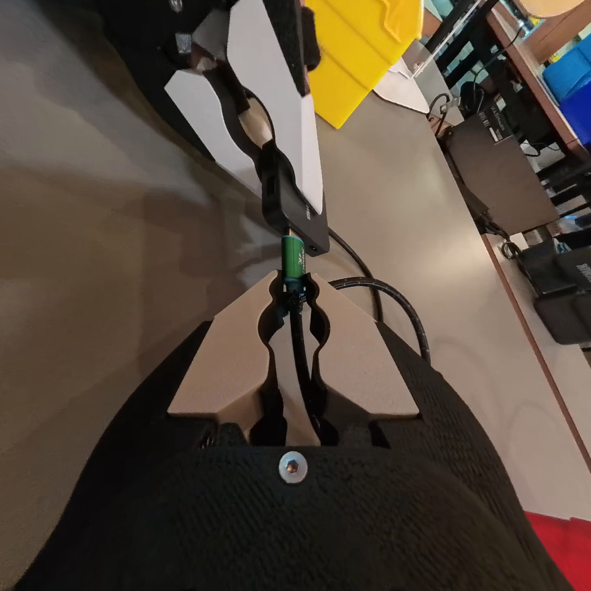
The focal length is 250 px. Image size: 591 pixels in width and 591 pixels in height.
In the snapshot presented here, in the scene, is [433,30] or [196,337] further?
[433,30]

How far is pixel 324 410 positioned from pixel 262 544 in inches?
1.44

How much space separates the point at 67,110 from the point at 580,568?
1.316ft

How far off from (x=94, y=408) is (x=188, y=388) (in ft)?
0.26

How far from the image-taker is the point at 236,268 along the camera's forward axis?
171 millimetres

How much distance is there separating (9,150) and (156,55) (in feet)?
0.30

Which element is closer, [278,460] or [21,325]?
[278,460]

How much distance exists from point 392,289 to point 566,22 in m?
3.03

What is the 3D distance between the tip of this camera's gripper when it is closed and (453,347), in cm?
20.5

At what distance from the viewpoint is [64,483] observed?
101 millimetres

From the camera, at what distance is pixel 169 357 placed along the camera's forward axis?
3.17 inches

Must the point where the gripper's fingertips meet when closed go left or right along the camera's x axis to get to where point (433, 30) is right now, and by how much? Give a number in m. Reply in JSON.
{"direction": "right", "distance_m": 0.322}

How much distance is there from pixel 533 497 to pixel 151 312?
36.9 cm

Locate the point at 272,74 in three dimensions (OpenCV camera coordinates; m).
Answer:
(-0.011, -0.104, 0.116)

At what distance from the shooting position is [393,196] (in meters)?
0.30

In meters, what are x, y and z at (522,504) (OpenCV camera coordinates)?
(0.206, 0.189, 0.225)

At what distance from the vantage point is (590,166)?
3.399 ft

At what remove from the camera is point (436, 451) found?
0.06m

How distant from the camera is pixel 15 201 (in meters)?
0.12

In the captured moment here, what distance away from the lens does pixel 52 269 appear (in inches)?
4.85

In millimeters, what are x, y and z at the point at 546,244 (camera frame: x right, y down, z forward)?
(391, -79, 387)

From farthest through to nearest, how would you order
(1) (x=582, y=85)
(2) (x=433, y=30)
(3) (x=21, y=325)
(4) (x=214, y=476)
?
(1) (x=582, y=85) > (2) (x=433, y=30) > (3) (x=21, y=325) > (4) (x=214, y=476)

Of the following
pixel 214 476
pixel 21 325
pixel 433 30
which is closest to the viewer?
pixel 214 476

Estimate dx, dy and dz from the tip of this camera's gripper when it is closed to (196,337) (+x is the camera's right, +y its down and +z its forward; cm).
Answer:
(-3.5, 2.8, -6.5)

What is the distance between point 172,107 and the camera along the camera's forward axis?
5.42 inches

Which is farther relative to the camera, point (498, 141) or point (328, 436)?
point (498, 141)

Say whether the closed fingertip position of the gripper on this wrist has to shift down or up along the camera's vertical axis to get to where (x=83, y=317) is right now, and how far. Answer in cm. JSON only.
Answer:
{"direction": "down", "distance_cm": 2.4}
